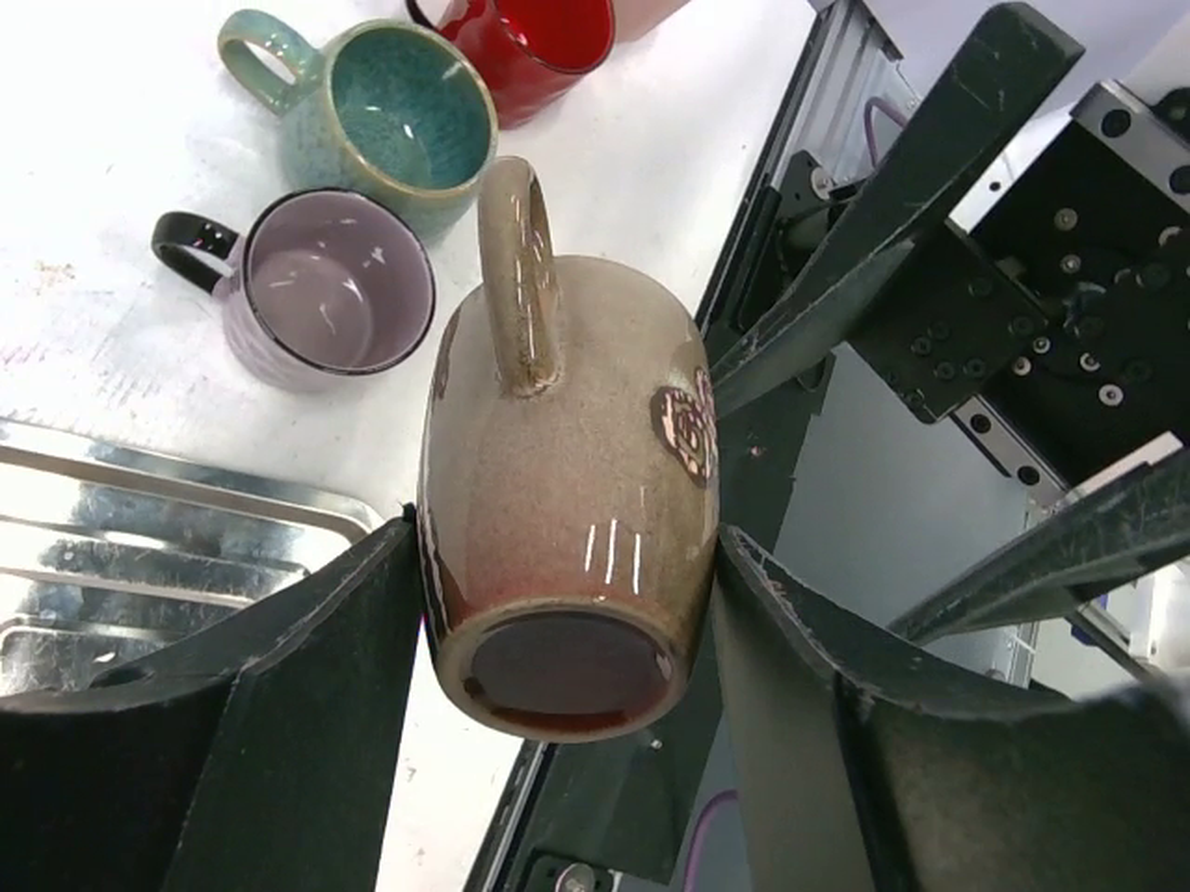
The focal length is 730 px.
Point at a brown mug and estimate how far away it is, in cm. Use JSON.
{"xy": [568, 491], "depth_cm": 11.6}
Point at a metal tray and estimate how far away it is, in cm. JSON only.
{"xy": [131, 547], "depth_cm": 35.5}
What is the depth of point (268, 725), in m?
0.07
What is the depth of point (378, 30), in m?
0.36
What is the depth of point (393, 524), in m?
0.14
